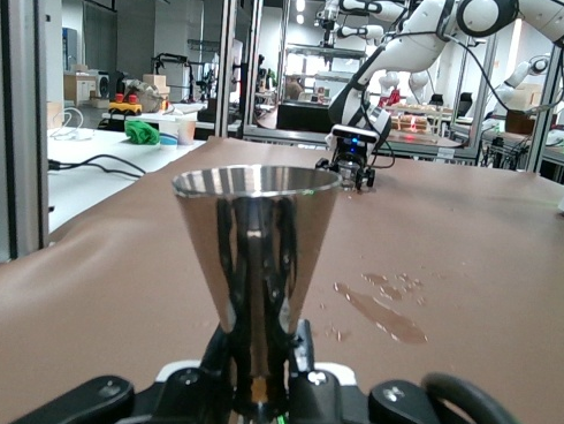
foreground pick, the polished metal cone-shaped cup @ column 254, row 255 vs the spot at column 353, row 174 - the polished metal cone-shaped cup @ column 254, row 255
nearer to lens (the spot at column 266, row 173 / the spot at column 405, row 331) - the spot at column 266, row 173
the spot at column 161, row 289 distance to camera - 489 mm
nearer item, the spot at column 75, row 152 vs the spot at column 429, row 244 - the spot at column 429, row 244
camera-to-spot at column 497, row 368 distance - 406 mm
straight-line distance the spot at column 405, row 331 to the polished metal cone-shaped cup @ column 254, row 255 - 384 mm
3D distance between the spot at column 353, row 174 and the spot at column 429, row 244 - 381 mm
